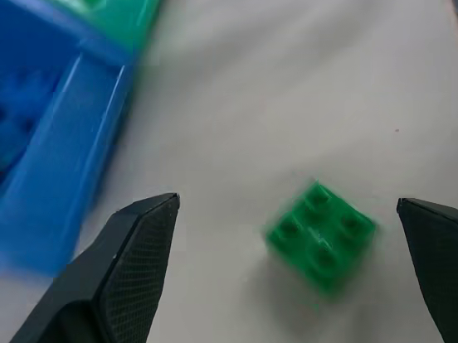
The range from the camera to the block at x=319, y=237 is 4.8 inches.
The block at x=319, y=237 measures 1.3 inches across.
